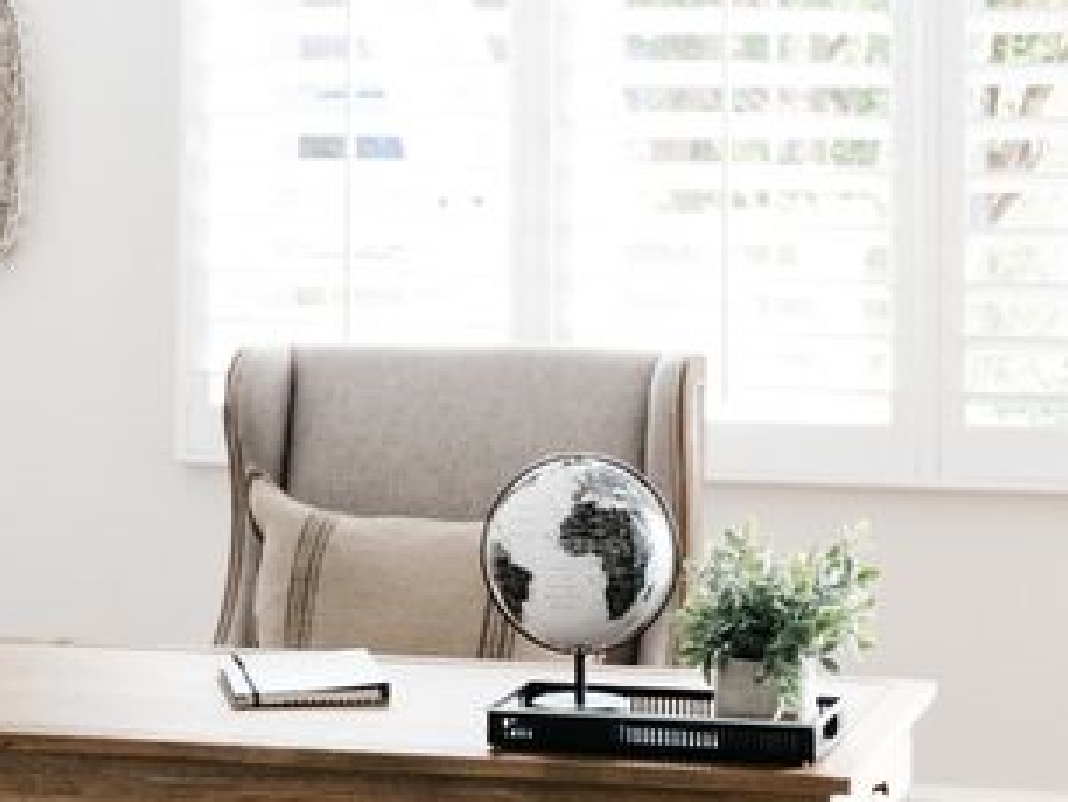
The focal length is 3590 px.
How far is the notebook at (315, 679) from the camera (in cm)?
372.9
